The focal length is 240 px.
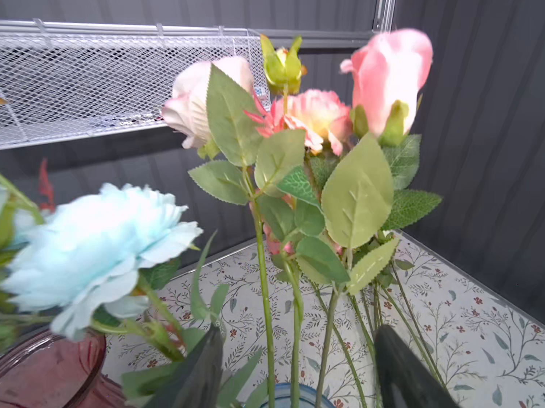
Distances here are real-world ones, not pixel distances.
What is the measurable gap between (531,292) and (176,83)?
0.75 meters

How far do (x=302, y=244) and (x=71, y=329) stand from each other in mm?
116

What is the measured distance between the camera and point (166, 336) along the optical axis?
0.479ft

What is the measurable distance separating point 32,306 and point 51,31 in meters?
0.41

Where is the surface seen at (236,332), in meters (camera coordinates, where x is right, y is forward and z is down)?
(-0.065, 0.482, 0.229)

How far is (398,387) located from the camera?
7.2 cm

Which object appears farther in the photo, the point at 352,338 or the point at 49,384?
the point at 352,338

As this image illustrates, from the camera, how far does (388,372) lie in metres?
0.08

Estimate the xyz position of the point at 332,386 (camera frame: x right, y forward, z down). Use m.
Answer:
(0.099, 0.392, 0.276)

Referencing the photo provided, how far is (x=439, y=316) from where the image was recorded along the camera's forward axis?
46.3 centimetres

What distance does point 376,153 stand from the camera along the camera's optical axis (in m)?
0.12

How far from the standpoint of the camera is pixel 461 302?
482 mm

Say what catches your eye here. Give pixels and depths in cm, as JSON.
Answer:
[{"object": "blue-purple vase", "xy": [306, 400], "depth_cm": 20.1}, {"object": "pale blue flowers", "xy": [93, 253], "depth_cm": 11.0}, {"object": "pink vase", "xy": [36, 378], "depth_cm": 26.3}]

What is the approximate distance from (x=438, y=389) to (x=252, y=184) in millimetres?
144

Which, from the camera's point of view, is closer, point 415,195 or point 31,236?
point 31,236

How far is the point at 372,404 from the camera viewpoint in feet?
1.21

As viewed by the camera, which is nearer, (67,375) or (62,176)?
(67,375)

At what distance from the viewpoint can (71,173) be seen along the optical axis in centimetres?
46.3
